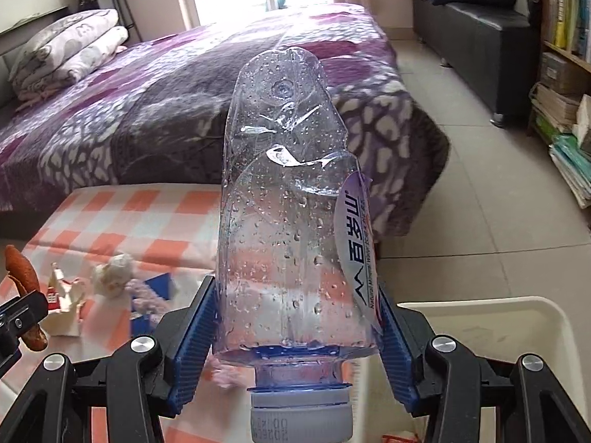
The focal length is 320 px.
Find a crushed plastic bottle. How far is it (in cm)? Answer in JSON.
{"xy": [290, 230], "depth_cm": 10.0}
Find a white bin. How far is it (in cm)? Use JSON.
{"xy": [548, 317], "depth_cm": 24.1}
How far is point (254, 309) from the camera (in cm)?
8.9
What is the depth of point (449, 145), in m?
0.482
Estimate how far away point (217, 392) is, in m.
0.246
